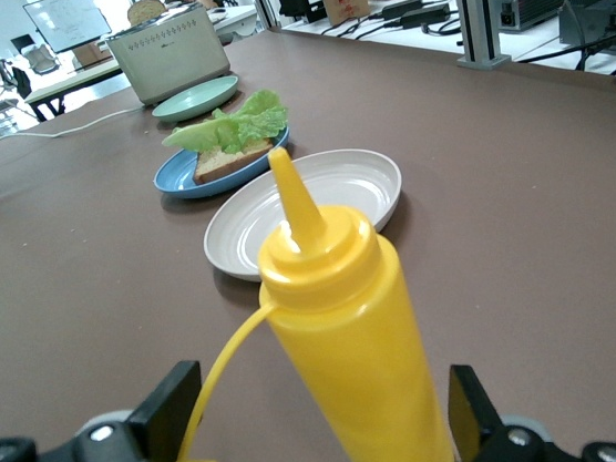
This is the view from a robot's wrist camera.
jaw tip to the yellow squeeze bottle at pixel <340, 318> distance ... 4.4 centimeters
